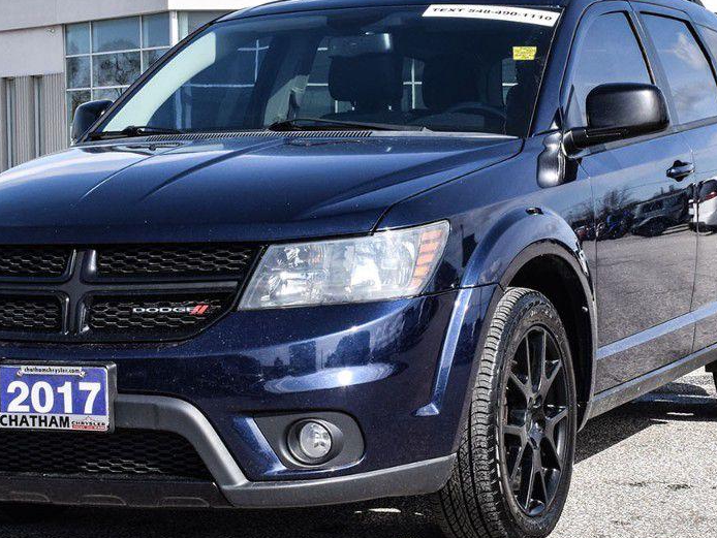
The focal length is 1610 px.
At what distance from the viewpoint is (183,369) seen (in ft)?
13.7

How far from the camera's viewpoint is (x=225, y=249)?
4.25m

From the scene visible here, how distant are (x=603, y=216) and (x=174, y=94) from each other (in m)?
1.73

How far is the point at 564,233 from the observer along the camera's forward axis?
4.97m

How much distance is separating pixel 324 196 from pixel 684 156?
2.20m

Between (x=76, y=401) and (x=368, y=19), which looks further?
(x=368, y=19)

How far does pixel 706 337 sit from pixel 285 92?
1949mm

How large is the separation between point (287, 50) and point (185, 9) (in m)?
31.8

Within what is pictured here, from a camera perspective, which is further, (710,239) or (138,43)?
(138,43)

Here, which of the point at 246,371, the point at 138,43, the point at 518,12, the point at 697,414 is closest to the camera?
the point at 246,371

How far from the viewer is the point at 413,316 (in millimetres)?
4293

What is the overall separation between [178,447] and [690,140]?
2779 millimetres

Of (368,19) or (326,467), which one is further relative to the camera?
(368,19)

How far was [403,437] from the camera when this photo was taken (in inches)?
170

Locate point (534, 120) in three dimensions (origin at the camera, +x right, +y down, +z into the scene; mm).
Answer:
(567, -479, 5168)

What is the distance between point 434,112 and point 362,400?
142cm

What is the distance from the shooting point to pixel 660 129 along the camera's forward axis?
574 centimetres

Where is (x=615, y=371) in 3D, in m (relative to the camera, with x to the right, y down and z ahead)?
(0.88, 0.35, 5.50)

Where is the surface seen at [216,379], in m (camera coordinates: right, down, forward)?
(-0.36, 0.28, 4.18)

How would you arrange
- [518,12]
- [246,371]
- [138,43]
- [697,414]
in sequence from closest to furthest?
[246,371], [518,12], [697,414], [138,43]

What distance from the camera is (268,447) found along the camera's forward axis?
13.9ft

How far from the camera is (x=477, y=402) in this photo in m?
4.53

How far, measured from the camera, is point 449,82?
5.45 meters
